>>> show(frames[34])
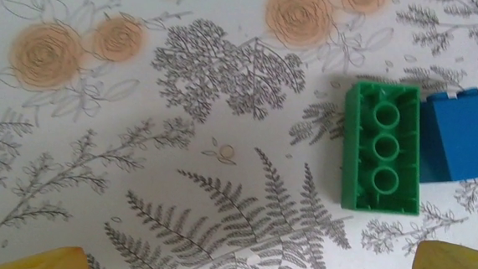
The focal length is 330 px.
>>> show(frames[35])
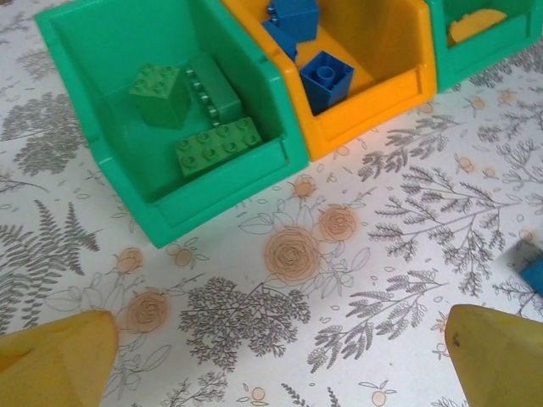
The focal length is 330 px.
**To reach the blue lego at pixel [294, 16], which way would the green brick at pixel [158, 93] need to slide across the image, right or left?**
right

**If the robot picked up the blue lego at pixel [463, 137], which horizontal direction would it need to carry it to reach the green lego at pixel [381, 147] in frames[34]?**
left

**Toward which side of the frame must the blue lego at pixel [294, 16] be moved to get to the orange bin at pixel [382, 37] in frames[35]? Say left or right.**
right

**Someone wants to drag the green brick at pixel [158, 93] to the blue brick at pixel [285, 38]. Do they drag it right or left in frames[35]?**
right

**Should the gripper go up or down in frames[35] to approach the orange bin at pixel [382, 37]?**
up

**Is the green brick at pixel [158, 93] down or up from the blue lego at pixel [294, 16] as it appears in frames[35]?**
down

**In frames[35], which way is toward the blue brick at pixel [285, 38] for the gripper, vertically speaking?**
up

